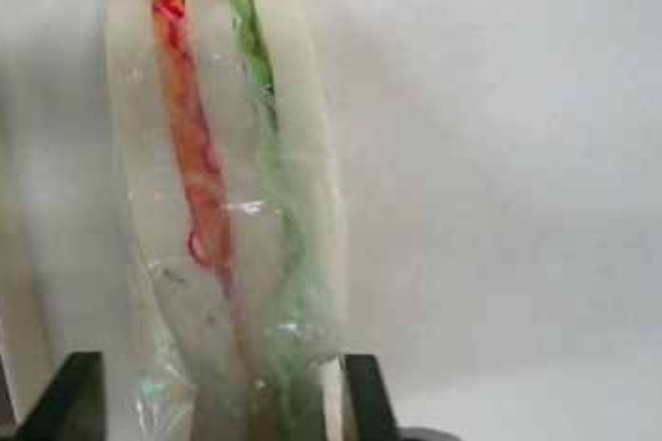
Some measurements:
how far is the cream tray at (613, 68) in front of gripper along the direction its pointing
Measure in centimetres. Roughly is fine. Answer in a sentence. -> Along the tool axis, the cream tray at (613, 68) sits beyond the tool tip by 5cm.
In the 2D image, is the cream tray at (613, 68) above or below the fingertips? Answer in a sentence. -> In the 2D image, the cream tray at (613, 68) is above the fingertips.
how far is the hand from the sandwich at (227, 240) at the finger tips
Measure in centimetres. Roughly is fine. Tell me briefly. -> Straight-line range from the fingertips to the sandwich at (227, 240): 4cm.
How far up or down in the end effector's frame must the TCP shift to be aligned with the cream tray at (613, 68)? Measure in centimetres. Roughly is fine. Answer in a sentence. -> The up/down offset of the cream tray at (613, 68) from the tool axis, in the end effector's frame, is 7cm up.
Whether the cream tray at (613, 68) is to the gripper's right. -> yes
